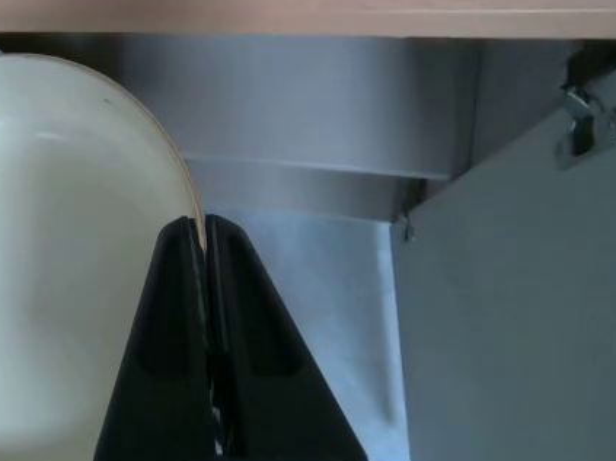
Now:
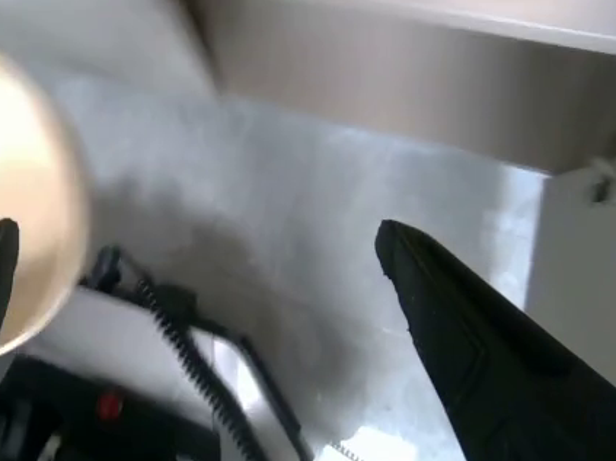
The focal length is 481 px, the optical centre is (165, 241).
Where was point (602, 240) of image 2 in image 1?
[407, 266]
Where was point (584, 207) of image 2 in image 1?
[400, 245]
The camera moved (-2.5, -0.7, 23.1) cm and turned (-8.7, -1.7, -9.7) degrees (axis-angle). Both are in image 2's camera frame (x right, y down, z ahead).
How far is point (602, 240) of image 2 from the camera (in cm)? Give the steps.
Match in image 1: (407, 266)
Lens distortion: small
Without the rotation = (407, 266) rotated by (8.7, 1.7, 9.7) degrees = (423, 235)
Parallax in x = 423 − 602 = -179 px
Pixels from centre = 423 − 165 = 258 px
Depth = (focal length × move right − pixels from centre × move ahead) ÷ parallax = (481 × (-2.5) − 258 × 23.1) ÷ (-179) = (-1202.5 − 5959.8) ÷ (-179) = -7162.3 ÷ (-179) = 40.0 cm
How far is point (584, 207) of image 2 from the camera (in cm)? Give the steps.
Match in image 1: (400, 245)
Lens distortion: small
Without the rotation = (400, 245) rotated by (8.7, 1.7, 9.7) degrees = (421, 213)
Parallax in x = 421 − 584 = -163 px
Pixels from centre = 421 − 165 = 256 px
Depth = (focal length × move right − pixels from centre × move ahead) ÷ parallax = (481 × (-2.5) − 256 × 23.1) ÷ (-163) = (-1202.5 − 5913.6) ÷ (-163) = -7116.1 ÷ (-163) = 43.7 cm
